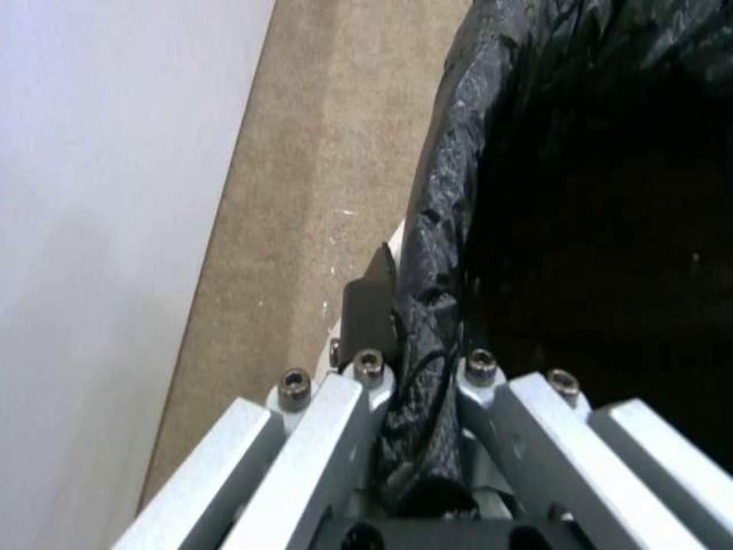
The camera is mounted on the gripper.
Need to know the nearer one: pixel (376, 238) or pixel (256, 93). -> Pixel (376, 238).
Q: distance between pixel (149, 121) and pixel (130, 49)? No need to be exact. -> ~5 centimeters.
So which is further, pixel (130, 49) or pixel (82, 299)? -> Pixel (130, 49).
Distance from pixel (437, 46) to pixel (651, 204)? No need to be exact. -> ~68 centimeters.
